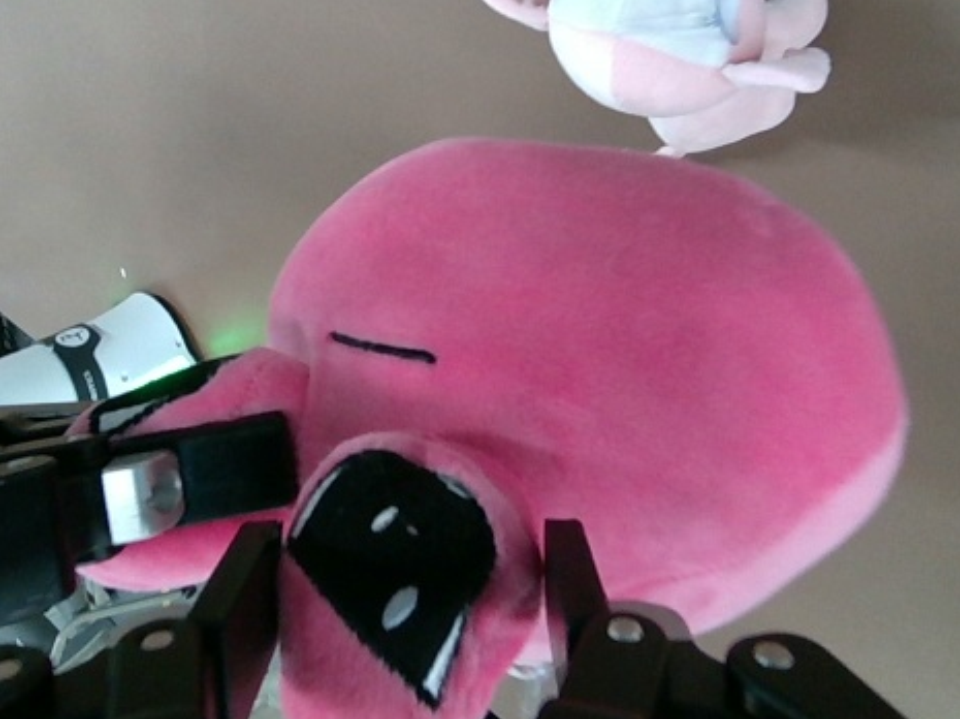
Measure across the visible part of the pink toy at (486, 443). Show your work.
Actual span ≈ 12.7 cm
Endpoints: (281, 589), (804, 219)
Apparent span = √((804 − 281)² + (589 − 219)²) = 641 px
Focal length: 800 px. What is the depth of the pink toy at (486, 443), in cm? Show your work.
Distance from the camera = focal length × actual span / apparent span = 800 × 12.7 / 641 = 15.9 cm
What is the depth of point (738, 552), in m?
0.154
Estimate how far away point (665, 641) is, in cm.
11.2
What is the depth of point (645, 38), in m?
0.361
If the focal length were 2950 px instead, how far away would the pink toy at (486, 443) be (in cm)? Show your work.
Distance from the camera = focal length × actual span / apparent span = 2950 × 12.7 / 641 = 58.4 cm
